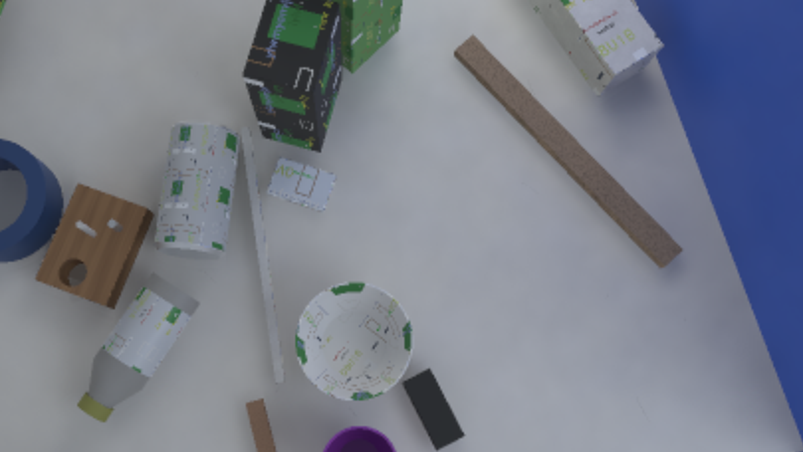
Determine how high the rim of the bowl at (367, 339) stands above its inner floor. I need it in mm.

49 mm.

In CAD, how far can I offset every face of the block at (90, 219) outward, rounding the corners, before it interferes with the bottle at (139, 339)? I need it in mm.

19 mm.

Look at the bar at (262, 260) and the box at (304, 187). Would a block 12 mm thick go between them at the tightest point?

No.

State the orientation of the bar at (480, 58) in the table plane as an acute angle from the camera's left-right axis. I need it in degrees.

48°.

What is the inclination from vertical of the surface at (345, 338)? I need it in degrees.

90°.

